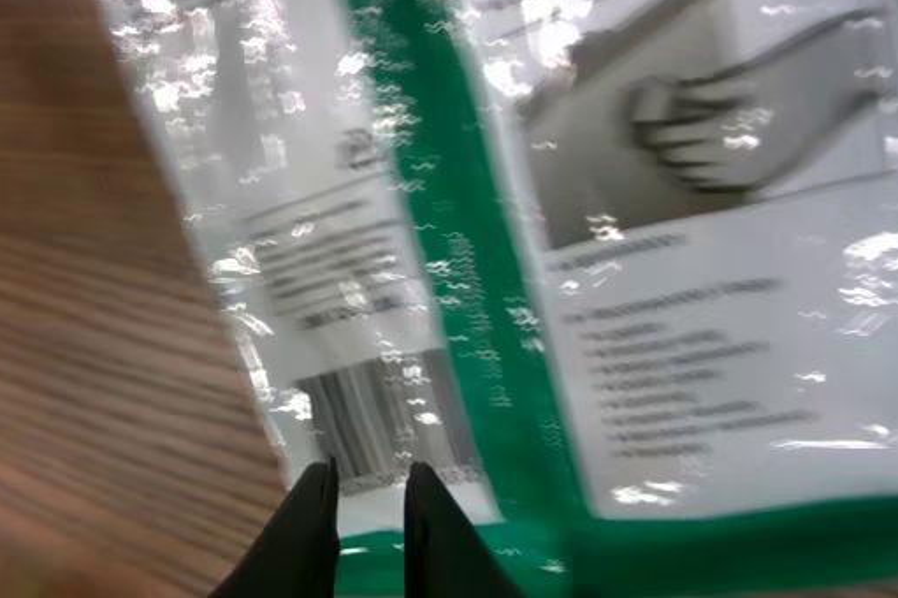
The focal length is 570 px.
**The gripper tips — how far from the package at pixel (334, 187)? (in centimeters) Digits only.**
6.5

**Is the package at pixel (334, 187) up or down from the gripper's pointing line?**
up

